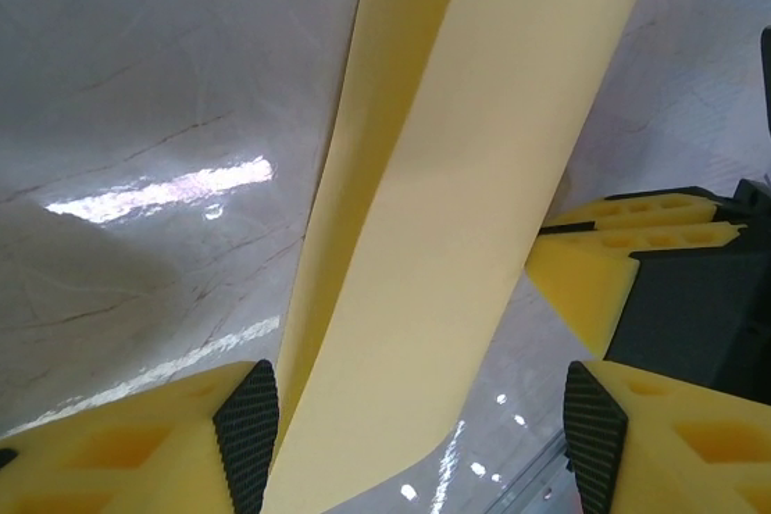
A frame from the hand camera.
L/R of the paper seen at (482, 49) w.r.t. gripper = Right.
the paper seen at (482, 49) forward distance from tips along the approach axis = 5 cm.
